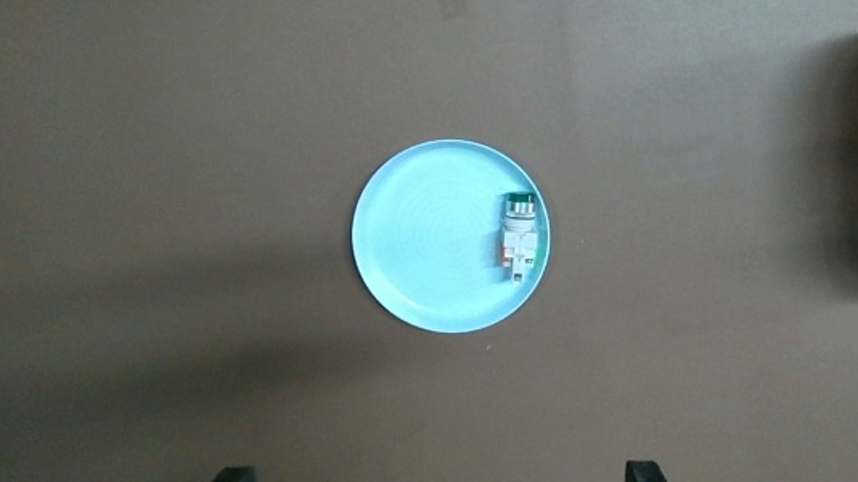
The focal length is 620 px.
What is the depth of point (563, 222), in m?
0.598
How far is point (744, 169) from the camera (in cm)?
58.8
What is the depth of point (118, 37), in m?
0.556
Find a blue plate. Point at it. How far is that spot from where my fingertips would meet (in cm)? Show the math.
Where the fingertips would meet: at (445, 478), depth ≈ 16.4 cm
Blue plate: at (431, 208), depth ≈ 59.2 cm
Ahead = object depth − fingertip depth = 59.2 − 16.4 = 42.8 cm
Right of the fingertips ≈ -4.0 cm
Down from the fingertips ≈ -9.5 cm
Straight-line distance = √(ahead² + right² + down²) = √(42.8² + (-4.0)² + (-9.5)²) = 44.0 cm
